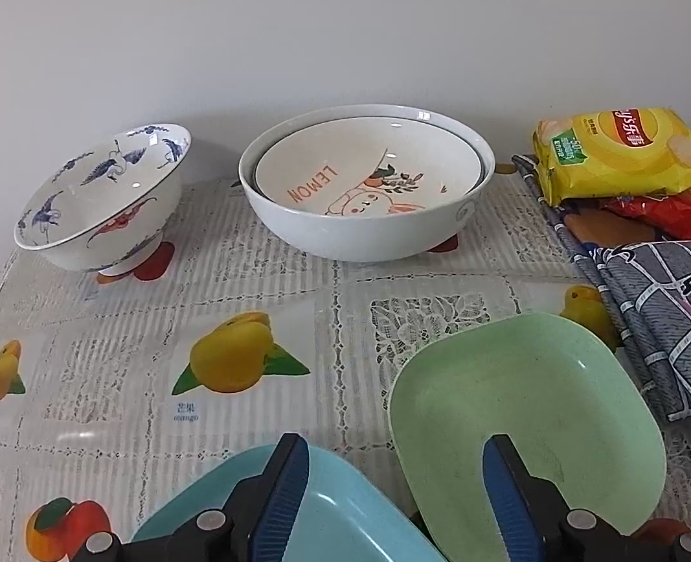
Compute the norm of the vector from the green square plate @ column 525, row 435 to the fruit-print tablecloth @ column 143, row 384. In millimeters, please. Answer: about 245 millimeters
depth from camera for the blue-patterned bowl @ column 104, row 196
In millimeters, please. Answer: about 358 millimeters
If I'm looking through this camera, how far away is pixel column 370, row 87, in millimeters? Answer: about 375 millimeters
Looking at this photo, what's the depth of the fruit-print tablecloth @ column 143, row 384, in millimeters? Answer: about 239 millimeters
camera to the green square plate @ column 525, row 435 distance pls
In millimeters, please. Answer: about 197 millimeters
